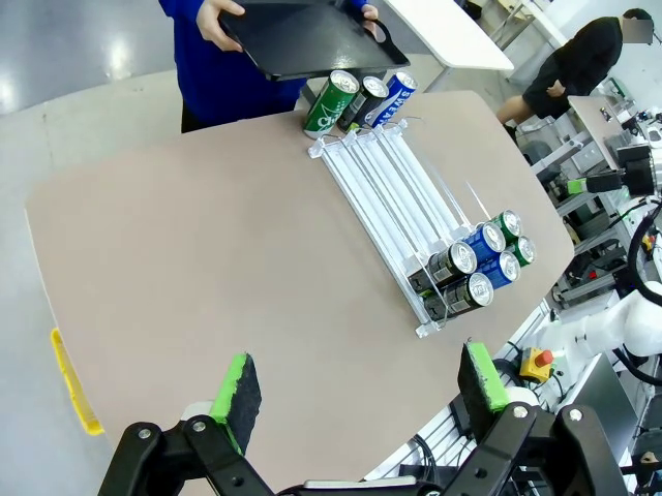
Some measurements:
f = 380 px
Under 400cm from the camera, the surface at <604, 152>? yes
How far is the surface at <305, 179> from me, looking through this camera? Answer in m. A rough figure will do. about 0.62m
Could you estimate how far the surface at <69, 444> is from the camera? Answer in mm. about 917mm
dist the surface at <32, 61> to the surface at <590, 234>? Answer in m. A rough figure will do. about 3.68m
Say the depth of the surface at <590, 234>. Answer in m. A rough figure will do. about 2.24m
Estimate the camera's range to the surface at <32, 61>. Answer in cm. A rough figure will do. about 133cm
